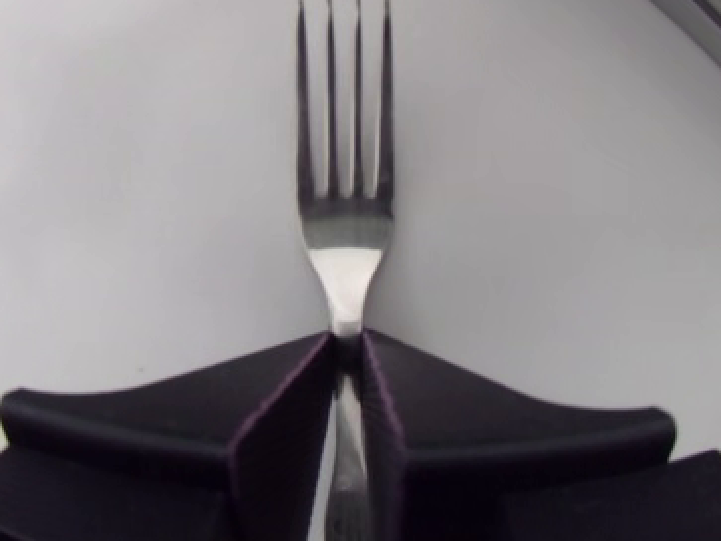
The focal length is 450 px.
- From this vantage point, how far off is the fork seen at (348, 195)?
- I'd say 10.8 cm.
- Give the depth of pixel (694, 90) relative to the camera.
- Somewhere near 10.6 cm.
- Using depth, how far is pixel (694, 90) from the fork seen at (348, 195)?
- It comes to 11.5 cm.
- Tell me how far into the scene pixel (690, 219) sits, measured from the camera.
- Estimated at 11.4 cm.
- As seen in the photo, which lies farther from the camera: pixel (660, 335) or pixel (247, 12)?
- Pixel (660, 335).
